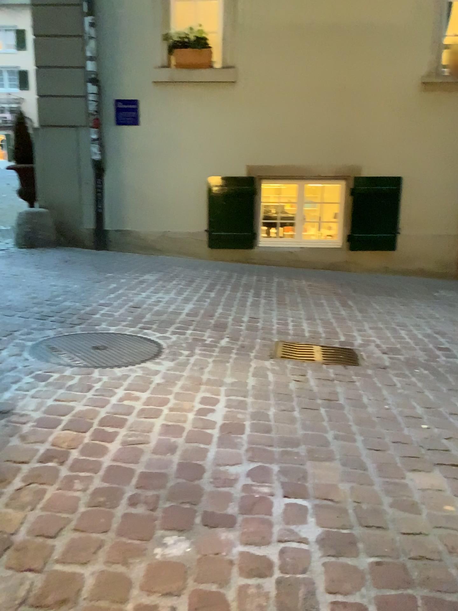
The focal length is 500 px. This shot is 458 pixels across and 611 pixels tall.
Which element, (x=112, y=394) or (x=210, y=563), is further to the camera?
(x=112, y=394)

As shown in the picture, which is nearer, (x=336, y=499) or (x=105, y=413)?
(x=336, y=499)

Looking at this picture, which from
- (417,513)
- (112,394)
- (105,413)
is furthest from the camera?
(112,394)

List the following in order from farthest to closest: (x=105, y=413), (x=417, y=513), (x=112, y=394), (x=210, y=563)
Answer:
(x=112, y=394)
(x=105, y=413)
(x=417, y=513)
(x=210, y=563)

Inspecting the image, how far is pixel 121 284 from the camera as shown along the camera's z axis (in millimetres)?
4477

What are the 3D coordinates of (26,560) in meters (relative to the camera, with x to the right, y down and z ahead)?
(-0.49, 0.64, 1.23)

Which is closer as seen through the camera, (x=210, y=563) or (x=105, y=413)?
(x=210, y=563)

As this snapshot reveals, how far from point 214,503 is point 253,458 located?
0.93 feet

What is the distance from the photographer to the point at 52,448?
1.70m

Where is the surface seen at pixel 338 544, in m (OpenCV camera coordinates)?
(0.29, 0.63, 1.31)

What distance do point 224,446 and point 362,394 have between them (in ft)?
2.90

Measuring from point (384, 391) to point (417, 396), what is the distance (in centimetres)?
15

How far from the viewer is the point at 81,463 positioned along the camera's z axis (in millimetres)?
1630

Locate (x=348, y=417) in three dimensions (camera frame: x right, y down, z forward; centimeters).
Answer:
(50, 49, 209)

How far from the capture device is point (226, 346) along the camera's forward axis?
9.75 feet

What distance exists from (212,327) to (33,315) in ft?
3.90

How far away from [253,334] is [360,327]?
85 cm

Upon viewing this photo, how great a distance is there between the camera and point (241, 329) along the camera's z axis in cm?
336

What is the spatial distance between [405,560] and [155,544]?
24.9 inches

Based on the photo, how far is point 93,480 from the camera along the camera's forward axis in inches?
61.1

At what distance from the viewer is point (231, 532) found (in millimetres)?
1342

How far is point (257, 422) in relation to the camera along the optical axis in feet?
6.50

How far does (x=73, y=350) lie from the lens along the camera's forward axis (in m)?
2.69
